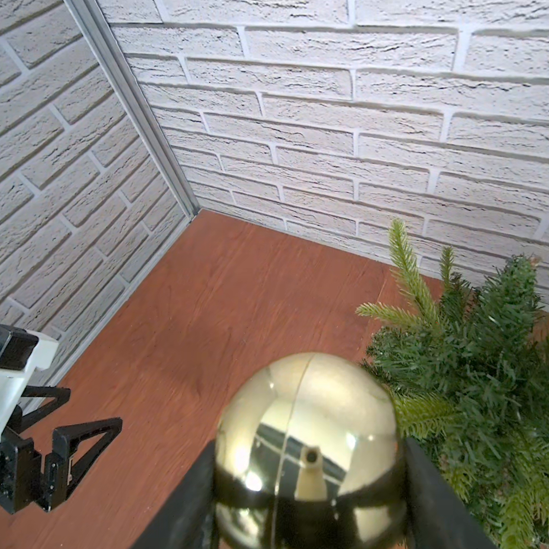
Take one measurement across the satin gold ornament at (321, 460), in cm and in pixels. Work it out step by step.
Real size ≈ 4.4 cm
Edge pixels: (216, 460), (403, 460)
Size in the image = 403 - 216 = 187 px
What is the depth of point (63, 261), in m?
0.619
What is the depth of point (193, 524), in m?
0.069
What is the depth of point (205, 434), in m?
0.538
